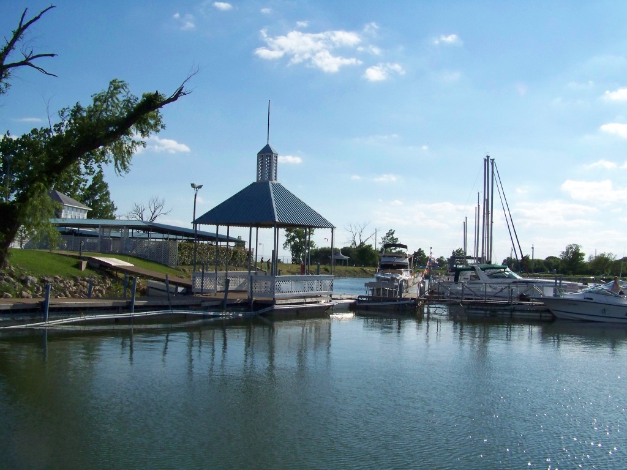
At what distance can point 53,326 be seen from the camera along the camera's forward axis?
18891mm

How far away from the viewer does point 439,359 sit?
17.8 meters

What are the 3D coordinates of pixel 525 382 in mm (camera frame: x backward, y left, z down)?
(-14789, -5384, 3752)

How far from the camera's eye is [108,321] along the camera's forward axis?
69.5 feet

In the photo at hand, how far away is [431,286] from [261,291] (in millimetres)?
14650

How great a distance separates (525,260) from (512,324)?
3025 centimetres

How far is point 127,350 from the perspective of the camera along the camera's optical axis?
16.7 meters

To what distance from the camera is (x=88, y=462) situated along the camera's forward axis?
8422mm

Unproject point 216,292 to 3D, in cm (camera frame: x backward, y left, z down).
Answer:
(-2784, 464, 274)

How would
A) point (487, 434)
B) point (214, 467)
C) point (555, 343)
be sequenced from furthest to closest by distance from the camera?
point (555, 343), point (487, 434), point (214, 467)

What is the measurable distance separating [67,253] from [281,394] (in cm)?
2182

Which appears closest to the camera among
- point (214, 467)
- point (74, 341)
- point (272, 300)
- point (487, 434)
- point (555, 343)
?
point (214, 467)

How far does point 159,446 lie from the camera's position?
931 cm

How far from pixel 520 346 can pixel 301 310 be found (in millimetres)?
10225

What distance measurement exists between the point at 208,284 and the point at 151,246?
9876mm

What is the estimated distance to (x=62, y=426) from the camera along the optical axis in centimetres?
987

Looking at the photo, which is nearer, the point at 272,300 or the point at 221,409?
the point at 221,409

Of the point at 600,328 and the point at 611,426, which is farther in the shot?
the point at 600,328

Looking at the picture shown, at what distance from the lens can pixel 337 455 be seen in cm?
931

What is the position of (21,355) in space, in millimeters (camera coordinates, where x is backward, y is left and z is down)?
(-15023, 7537, 3117)

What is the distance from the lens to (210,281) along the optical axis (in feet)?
90.6

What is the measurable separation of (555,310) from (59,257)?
24503 millimetres

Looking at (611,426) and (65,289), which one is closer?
(611,426)
